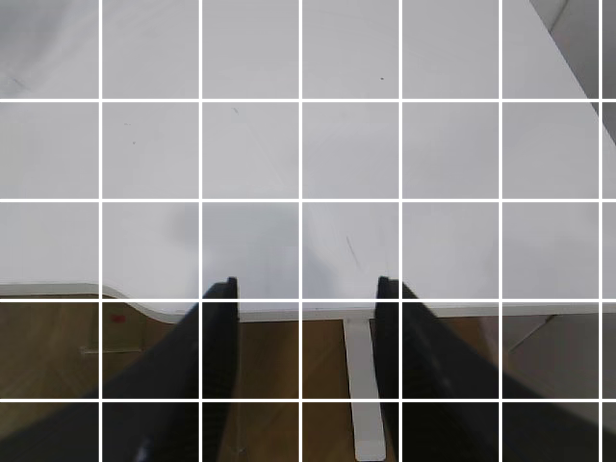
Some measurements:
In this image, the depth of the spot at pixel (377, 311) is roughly 11.7 cm.
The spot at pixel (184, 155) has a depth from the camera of 40.0 cm.
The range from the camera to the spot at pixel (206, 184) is 38.4 cm.
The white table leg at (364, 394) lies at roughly 106.7 cm from the camera.
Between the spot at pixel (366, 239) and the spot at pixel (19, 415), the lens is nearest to the spot at pixel (366, 239).
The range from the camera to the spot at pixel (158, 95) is 43.9 cm.
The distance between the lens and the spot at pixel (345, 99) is 45.9 cm.
